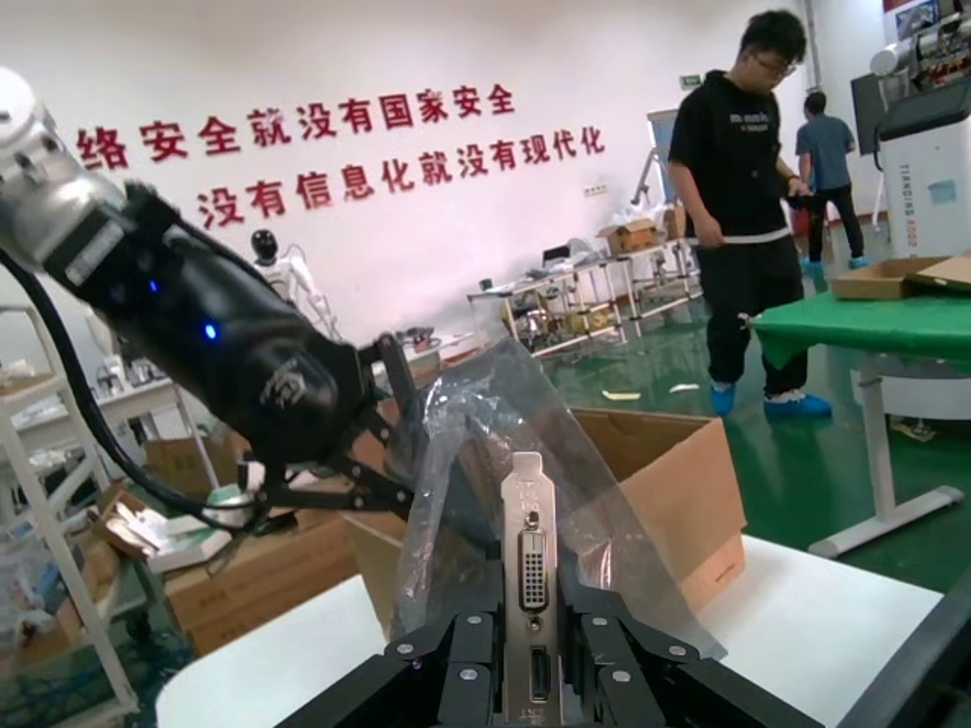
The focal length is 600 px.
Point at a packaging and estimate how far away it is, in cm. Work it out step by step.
Position in the image: (631, 235)
Endpoints: (609, 242), (656, 229)
Apparent size = sqrt((656 - 609)**2 + (242 - 229)**2) = 49 px
True size ~ 39.8 cm
Depth = focal length * true size / apparent size = 600 * 39.8 / 49 = 487.3 cm
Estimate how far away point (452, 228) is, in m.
5.78
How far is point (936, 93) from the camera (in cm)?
202.3
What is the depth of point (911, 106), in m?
2.06
